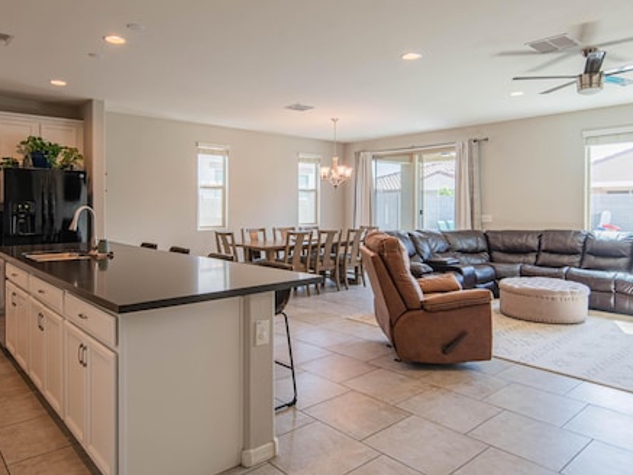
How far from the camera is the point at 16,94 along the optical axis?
5700 mm

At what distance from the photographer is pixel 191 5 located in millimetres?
3275

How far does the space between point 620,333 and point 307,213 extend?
6077mm

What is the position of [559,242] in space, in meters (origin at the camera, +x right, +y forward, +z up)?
(3.46, 6.91, -0.07)

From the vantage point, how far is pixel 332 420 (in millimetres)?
2918

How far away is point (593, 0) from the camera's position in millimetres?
3278

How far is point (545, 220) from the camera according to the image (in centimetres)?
759

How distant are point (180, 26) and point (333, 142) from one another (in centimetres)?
671

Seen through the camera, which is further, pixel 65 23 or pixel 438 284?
pixel 438 284

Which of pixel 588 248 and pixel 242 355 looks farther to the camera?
pixel 588 248

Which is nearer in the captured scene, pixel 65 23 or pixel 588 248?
pixel 65 23

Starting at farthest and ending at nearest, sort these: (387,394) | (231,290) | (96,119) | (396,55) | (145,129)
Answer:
(145,129)
(96,119)
(396,55)
(387,394)
(231,290)

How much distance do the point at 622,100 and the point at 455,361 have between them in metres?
4.89

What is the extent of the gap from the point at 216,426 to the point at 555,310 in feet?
14.0

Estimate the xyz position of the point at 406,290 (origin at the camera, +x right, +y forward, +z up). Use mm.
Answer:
(703, 3797, -413)

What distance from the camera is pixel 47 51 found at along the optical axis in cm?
417

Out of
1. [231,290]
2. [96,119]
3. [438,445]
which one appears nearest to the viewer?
[231,290]

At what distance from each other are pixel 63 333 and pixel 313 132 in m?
6.96

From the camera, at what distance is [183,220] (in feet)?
25.9

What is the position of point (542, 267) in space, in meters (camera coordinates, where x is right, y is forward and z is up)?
(3.18, 6.86, -0.41)

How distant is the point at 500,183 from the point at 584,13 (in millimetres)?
4729

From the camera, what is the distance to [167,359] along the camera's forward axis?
6.87ft

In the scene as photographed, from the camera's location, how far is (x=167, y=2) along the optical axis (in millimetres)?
3226
